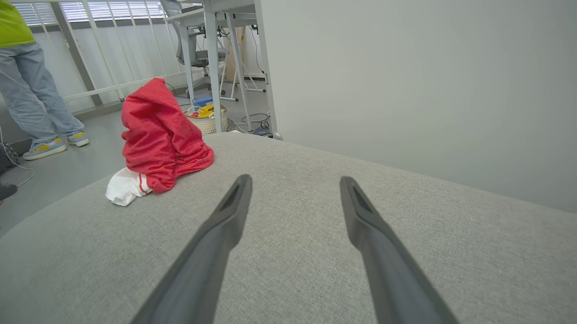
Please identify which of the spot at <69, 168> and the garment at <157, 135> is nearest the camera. Should be the garment at <157, 135>.
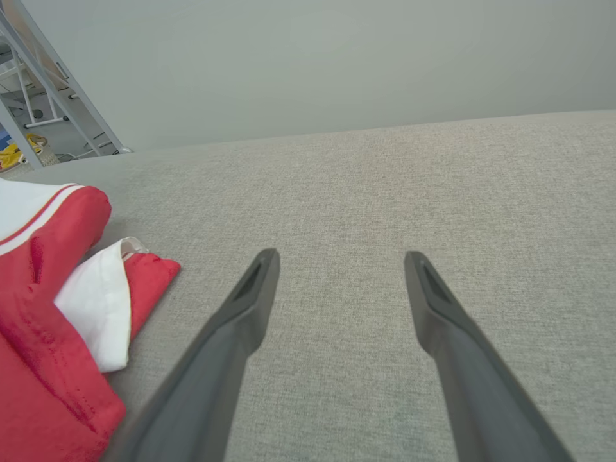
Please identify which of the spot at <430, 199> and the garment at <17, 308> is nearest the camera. Should be the garment at <17, 308>.
